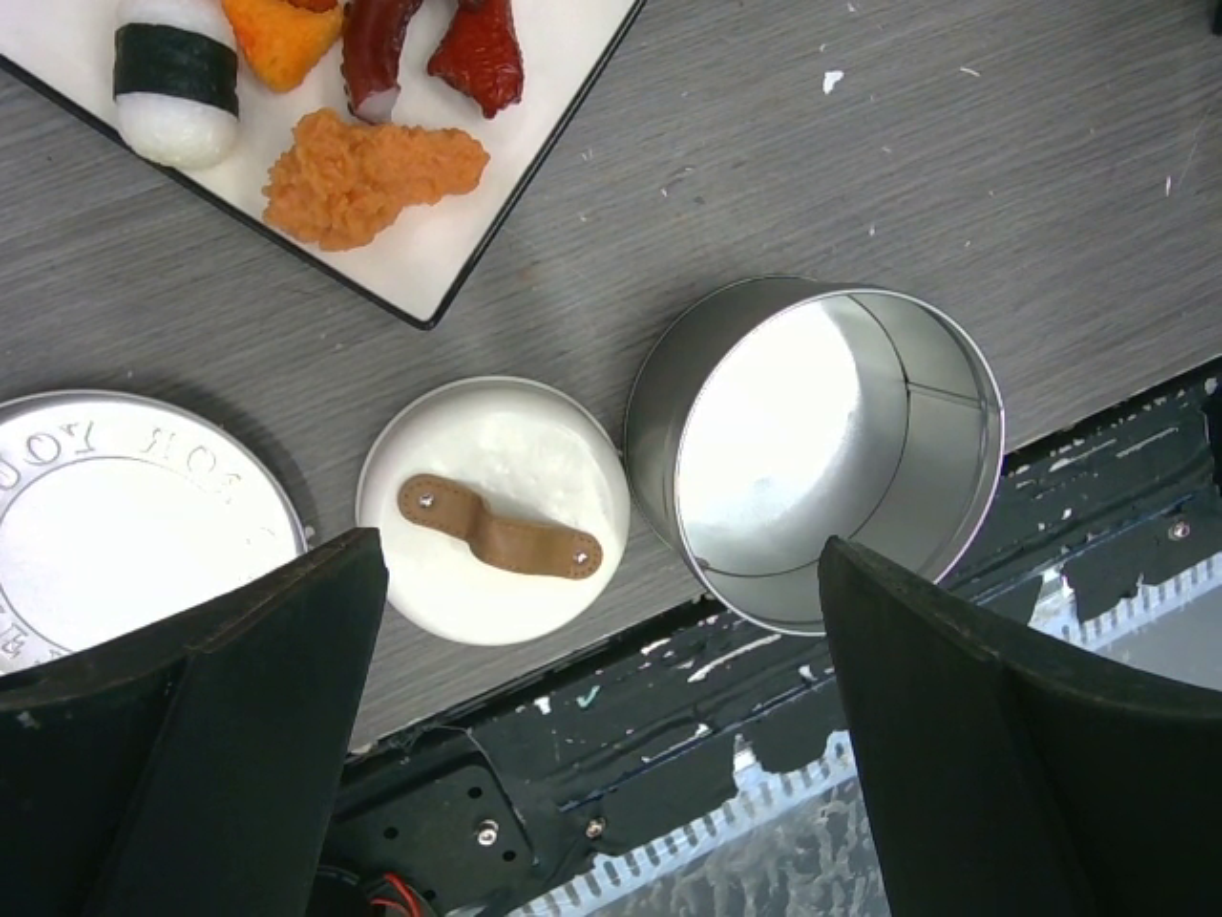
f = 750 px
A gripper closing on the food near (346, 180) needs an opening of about 4 cm.
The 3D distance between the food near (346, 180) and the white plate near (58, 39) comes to 10 cm.
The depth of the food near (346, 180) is 22 cm.
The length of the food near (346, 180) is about 5 cm.
